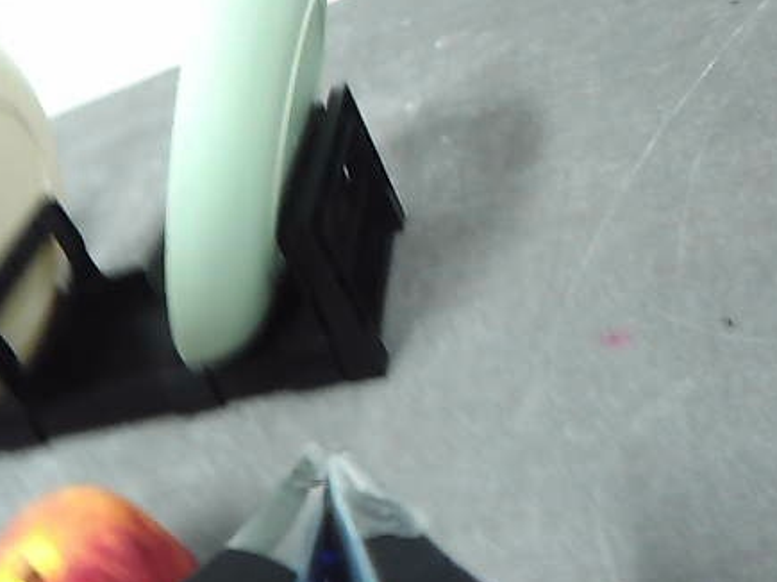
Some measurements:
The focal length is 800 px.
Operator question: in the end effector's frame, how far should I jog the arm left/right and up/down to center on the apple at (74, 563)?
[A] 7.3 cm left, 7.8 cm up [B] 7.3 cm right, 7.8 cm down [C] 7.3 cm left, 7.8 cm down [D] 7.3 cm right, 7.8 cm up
C
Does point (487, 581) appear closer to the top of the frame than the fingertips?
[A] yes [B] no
B
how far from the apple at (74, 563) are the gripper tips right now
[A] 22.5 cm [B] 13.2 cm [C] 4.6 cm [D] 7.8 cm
B
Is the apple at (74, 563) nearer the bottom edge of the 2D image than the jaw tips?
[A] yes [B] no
A
